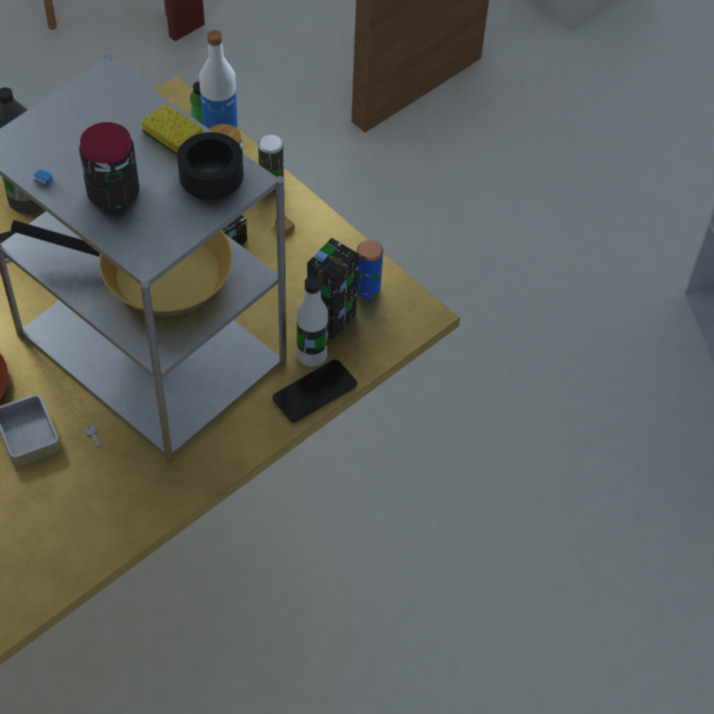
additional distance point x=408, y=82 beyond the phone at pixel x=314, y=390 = 1.64 meters
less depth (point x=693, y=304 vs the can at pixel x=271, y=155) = the can at pixel x=271, y=155
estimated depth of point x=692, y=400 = 3.97 meters
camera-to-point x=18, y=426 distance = 2.79 meters
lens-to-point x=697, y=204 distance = 4.39 meters
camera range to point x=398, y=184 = 4.40 meters
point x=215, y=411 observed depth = 2.82 meters
